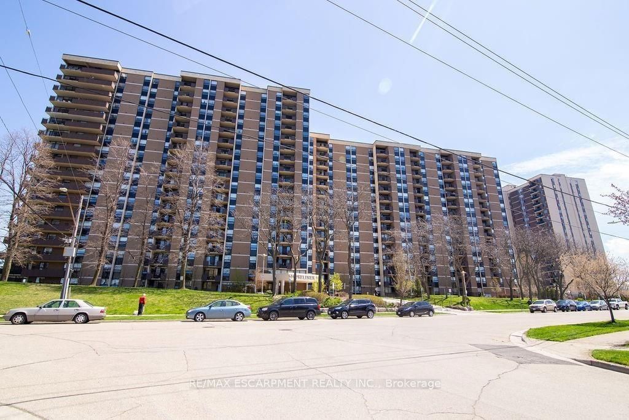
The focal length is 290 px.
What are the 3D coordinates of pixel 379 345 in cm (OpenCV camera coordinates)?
(233, 485, 1056)

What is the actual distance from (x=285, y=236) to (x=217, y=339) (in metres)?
34.1

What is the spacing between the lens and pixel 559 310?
40250 millimetres

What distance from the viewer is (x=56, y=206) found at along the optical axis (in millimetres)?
54750

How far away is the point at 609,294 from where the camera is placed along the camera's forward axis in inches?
788

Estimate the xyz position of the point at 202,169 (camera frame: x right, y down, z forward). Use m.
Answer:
(-15.33, -5.54, 40.25)

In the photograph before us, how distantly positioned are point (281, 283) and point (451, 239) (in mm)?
31873

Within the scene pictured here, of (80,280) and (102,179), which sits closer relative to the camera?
(102,179)

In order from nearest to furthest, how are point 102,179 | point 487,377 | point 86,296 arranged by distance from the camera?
1. point 487,377
2. point 86,296
3. point 102,179

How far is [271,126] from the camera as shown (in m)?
66.6

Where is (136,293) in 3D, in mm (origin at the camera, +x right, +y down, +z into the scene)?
(-17953, 8405, 29609)

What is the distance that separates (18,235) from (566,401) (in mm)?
44272

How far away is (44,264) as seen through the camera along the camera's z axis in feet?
169

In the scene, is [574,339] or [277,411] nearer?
[277,411]

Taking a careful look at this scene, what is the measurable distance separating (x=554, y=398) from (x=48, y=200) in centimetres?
7288

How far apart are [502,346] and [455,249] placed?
4403 cm

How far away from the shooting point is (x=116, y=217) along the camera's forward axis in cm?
5372

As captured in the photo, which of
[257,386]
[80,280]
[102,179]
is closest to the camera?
[257,386]

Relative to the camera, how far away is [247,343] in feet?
33.6

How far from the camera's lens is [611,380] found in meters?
7.04

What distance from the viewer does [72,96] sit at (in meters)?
61.3

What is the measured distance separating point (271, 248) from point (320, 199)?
73.9 feet
